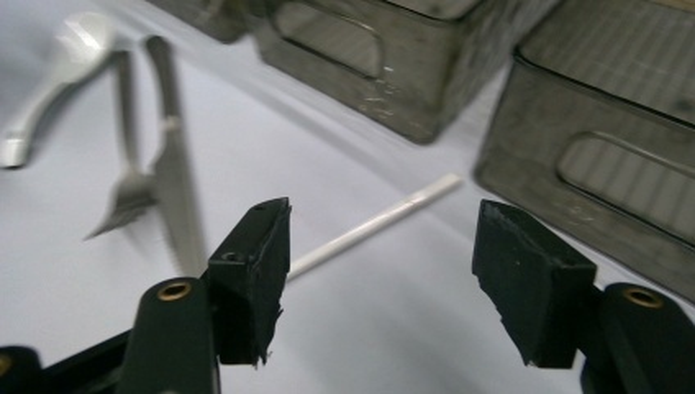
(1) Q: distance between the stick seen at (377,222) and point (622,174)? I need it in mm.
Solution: about 133mm
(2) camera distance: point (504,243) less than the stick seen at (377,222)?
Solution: yes
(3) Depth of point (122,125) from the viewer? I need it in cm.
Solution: about 23.1cm
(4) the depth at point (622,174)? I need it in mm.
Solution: about 188mm
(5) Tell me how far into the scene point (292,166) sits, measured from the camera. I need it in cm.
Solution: about 20.5cm
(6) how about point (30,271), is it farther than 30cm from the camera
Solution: no
